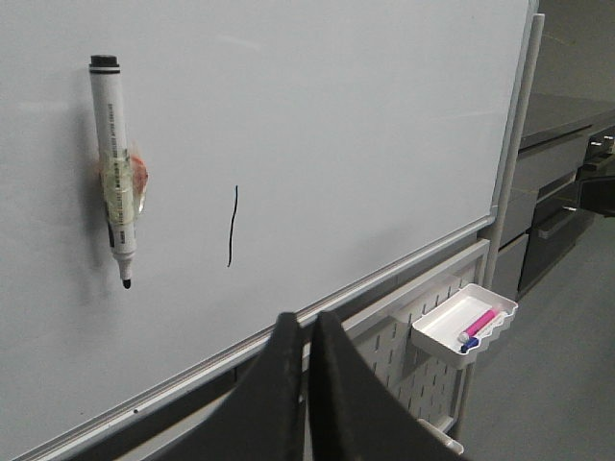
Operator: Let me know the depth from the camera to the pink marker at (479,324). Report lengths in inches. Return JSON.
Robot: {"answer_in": 27.8}
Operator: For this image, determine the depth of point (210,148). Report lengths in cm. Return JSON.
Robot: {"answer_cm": 31.9}
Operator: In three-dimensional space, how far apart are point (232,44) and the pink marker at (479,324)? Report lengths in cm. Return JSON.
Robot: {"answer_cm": 56.9}
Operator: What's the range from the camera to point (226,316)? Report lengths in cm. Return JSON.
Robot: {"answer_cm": 37.3}
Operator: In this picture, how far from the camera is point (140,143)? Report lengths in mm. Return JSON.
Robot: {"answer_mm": 283}
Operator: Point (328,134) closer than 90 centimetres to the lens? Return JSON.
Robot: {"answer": true}
